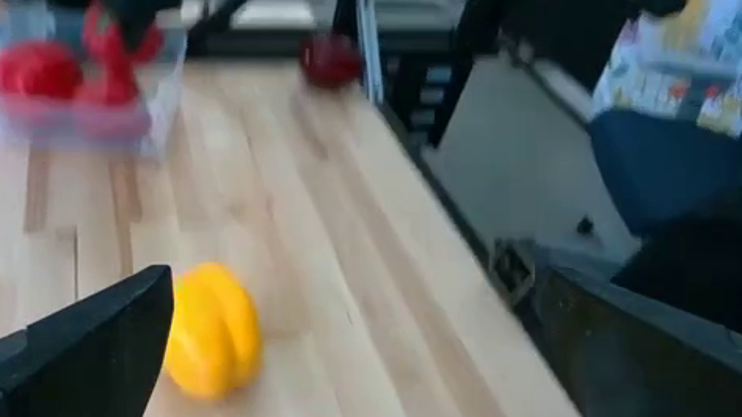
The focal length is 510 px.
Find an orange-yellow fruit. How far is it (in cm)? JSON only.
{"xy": [212, 348], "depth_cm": 32.4}
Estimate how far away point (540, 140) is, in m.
2.422
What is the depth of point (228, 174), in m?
0.536
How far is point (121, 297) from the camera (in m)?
0.087
